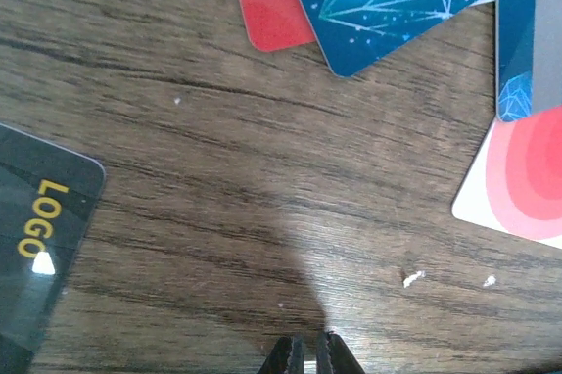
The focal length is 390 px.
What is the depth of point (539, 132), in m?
0.09
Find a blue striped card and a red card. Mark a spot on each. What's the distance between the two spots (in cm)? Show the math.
Blue striped card: pixel (554, 38), depth ≈ 8.0 cm
Red card: pixel (273, 12), depth ≈ 6.4 cm
Gap across the image ≈ 5.8 cm
Depth gap = 8.0 - 6.4 = 1.6 cm
Straight-line distance = √(gap across the image² + depth gap²) = √(5.8² + 1.6²) = 6.0 cm
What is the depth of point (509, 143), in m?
0.09
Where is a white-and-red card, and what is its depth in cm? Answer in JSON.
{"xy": [549, 180], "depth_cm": 9.8}
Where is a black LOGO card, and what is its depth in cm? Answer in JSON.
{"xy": [30, 263], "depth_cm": 6.8}
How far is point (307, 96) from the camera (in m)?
0.07
